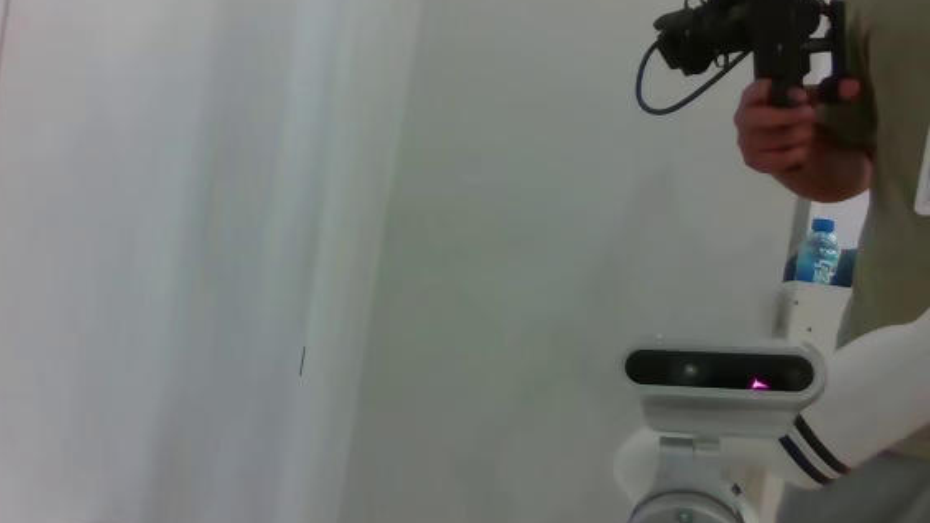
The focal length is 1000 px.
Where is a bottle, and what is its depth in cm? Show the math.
Position in the image: (818, 256)
Edges: (812, 281), (827, 220)
Size in the image = sqrt((827 - 812)^2 + (281 - 220)^2) = 63 px
Actual size ≈ 9.2 cm
Distance = focal length * actual size / size in the image = 1000 * 9.2 / 63 = 146.0 cm
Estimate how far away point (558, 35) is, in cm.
147.6
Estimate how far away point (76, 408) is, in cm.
76.1
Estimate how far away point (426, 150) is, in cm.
149.5
